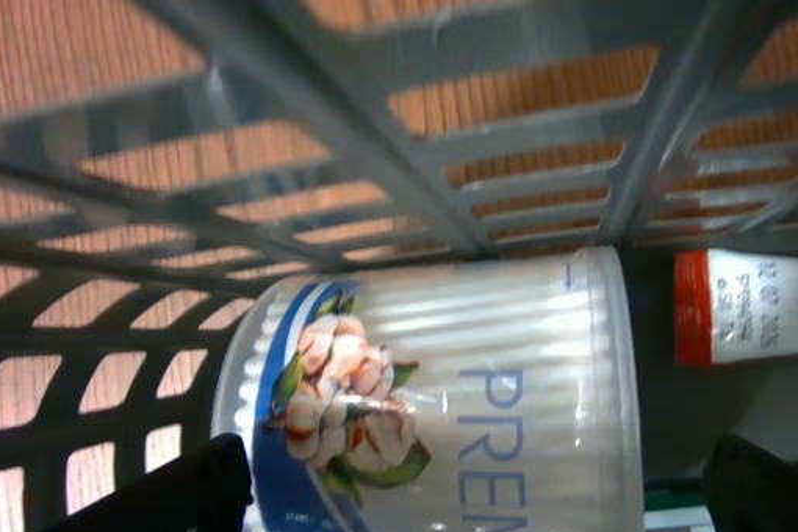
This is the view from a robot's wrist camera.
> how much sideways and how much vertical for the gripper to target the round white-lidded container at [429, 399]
Left 0.8 centimetres, up 1.2 centimetres
